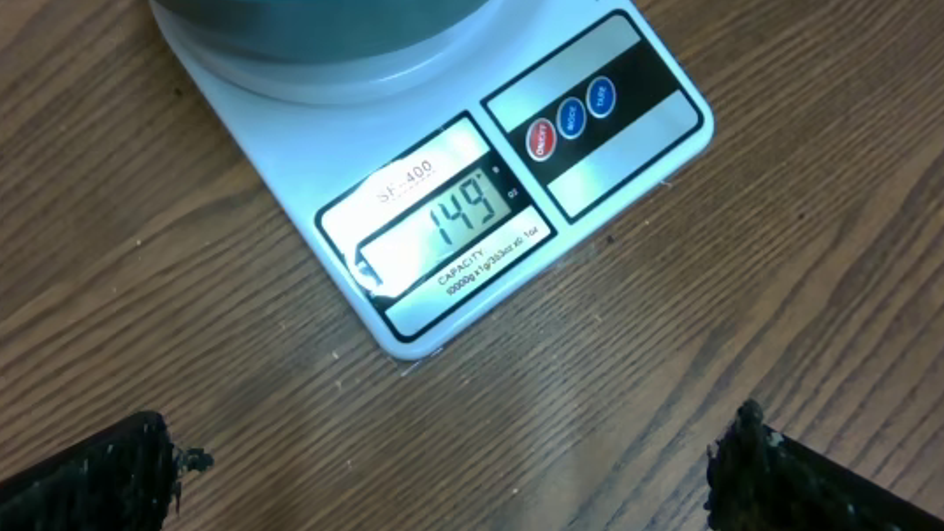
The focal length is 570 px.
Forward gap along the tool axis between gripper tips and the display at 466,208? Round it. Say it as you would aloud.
five inches
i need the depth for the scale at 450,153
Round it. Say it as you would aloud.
eight inches
